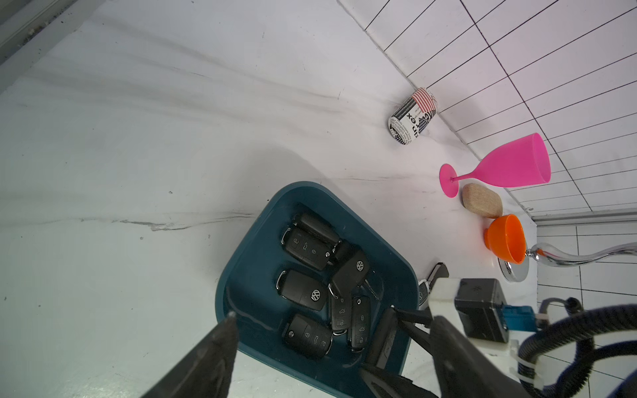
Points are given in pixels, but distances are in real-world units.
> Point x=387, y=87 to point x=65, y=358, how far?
0.531 meters
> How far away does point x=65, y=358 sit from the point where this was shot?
0.175 meters
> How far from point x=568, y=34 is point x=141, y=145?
0.637 meters
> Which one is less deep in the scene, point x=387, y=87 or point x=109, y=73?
point x=109, y=73
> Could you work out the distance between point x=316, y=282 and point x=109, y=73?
0.293 meters
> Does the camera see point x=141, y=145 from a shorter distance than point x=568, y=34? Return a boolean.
true
